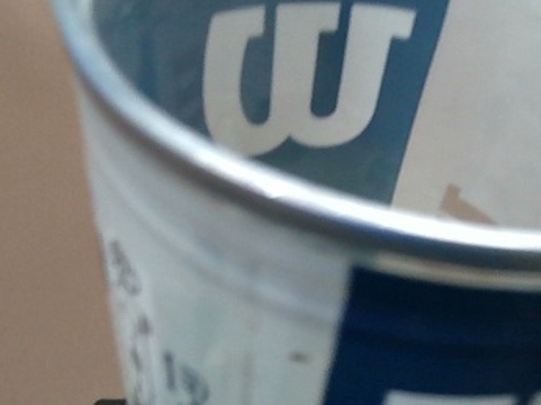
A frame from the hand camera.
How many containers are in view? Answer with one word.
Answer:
One
Which lies at the greater depth: the spot at (3, 32) or the spot at (455, 341)?
Answer:
The spot at (3, 32)
What's the distance from my viewpoint to the spot at (247, 52)?
Answer:
131mm
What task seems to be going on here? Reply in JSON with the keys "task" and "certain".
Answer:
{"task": "approaching or looking into a container, possibly to handle it", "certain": false}
From the camera's point of view, is the can at (438, 346) more than 200mm away?
Answer:
No
Depth estimate for the spot at (35, 8), please.
Answer:
449mm
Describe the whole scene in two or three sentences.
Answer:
A blurry close-up shows a round container with a shiny silver rim, printed in white and blue on the outside. Blue and white areas can also be seen inside the rim, with a pale shape like a letter W. The background at the left is plain brown.
